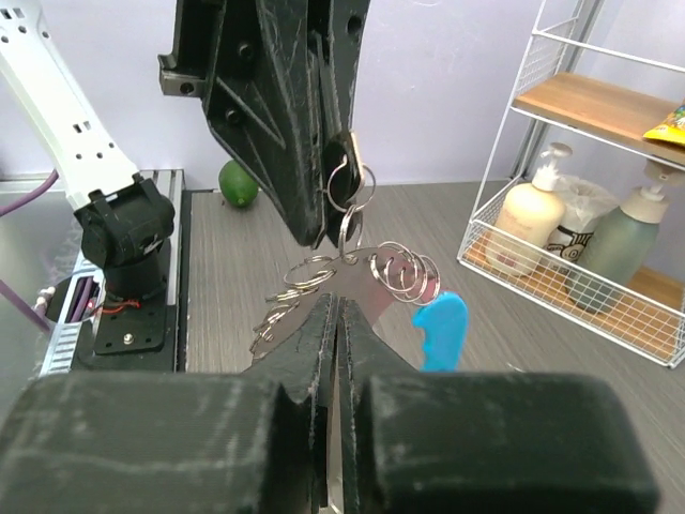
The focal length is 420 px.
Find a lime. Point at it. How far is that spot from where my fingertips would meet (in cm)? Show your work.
Where the fingertips would meet: pixel (336, 307), depth ≈ 14.9 cm
Lime: pixel (239, 187), depth ≈ 65.7 cm
Ahead = object depth - fingertip depth = 65.7 - 14.9 = 50.8 cm
Right of the fingertips ≈ -16.2 cm
Down from the fingertips ≈ -12.5 cm
Straight-line distance = √(ahead² + right² + down²) = √(50.8² + (-16.2)² + (-12.5)²) = 54.8 cm
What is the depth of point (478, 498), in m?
0.029
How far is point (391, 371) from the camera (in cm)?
8.2
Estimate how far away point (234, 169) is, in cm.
66.4
